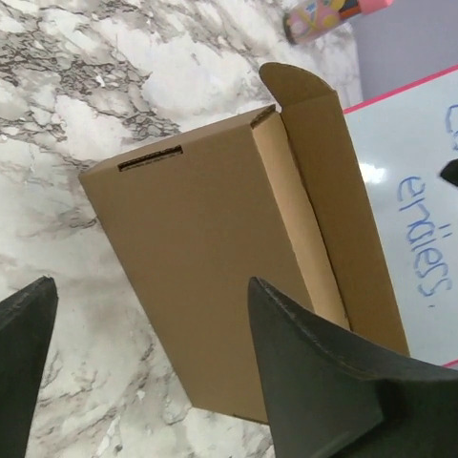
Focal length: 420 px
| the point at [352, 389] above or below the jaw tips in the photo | below |
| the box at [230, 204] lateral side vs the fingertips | right |
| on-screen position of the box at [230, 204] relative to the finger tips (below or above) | above |
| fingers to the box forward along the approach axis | 6.3 centimetres |
